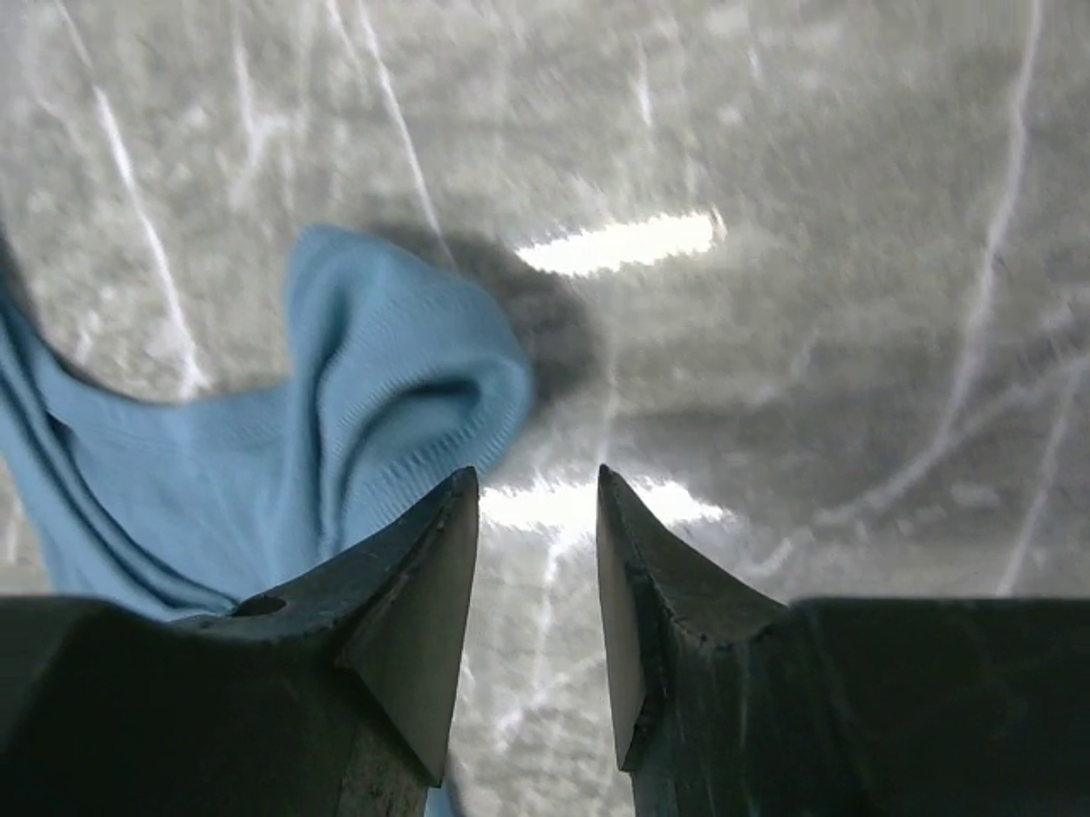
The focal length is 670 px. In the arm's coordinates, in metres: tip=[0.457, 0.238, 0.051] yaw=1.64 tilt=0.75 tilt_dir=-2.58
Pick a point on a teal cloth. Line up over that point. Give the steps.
Teal cloth: pixel (172, 511)
Where the gripper would land: (593, 446)
Gap right in the image ~ -0.170 m
Gap up in the image ~ -0.045 m
Image right, in the arm's axes = (cos(yaw), sin(yaw)) = (cos(1.64), sin(1.64)) = (-0.069, 0.998)
Image up, in the arm's axes = (-sin(yaw), cos(yaw)) = (-0.998, -0.069)
Move = gap right * image right + gap up * image up = -0.170 * (-0.069, 0.998) + (-0.045) * (-0.998, -0.069) = (0.057, -0.167) m
Goal = tip + move = (0.457, 0.238) + (0.057, -0.167) = (0.514, 0.071) m
Length of the move = sqrt(0.057**2 + (-0.167)**2) = 0.176 m
Lined up before the move (within 0.02 m)? 0.176 >= 0.02, so no
